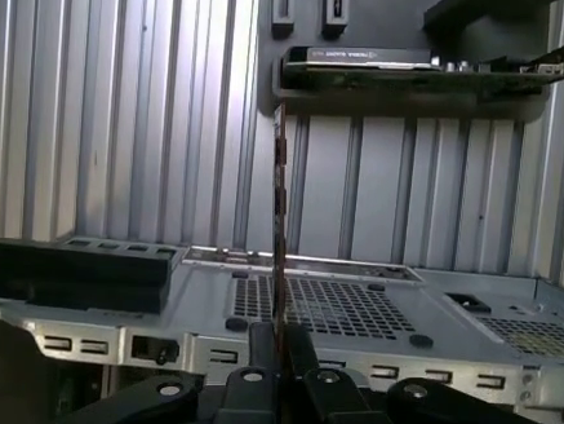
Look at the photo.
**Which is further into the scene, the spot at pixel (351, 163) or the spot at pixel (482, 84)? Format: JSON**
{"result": "spot at pixel (351, 163)"}

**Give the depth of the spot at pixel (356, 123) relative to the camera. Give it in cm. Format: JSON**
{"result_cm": 37.2}

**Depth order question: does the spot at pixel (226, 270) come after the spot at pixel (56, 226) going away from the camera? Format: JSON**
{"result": false}

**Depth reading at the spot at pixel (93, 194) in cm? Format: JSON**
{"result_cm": 36.5}

